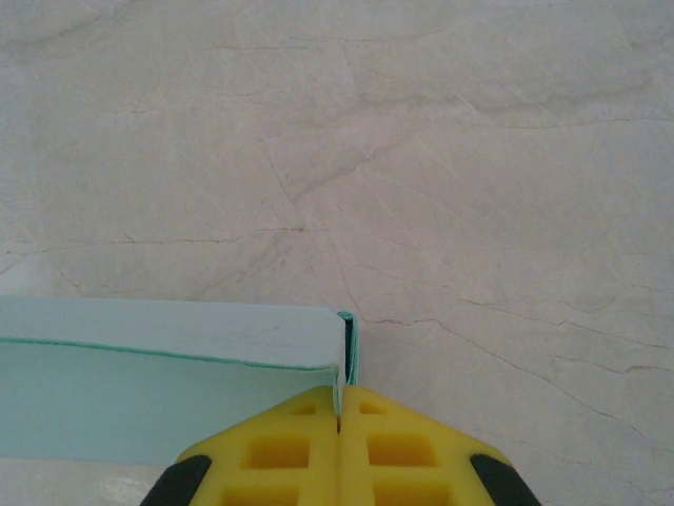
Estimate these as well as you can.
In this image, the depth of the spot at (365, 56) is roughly 23.9 centimeters.
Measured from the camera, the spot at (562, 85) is 22.3 centimeters away.
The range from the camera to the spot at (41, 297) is 23.1 centimeters.
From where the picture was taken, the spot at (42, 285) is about 23.2 centimeters away.
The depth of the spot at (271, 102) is 24.0 centimeters.
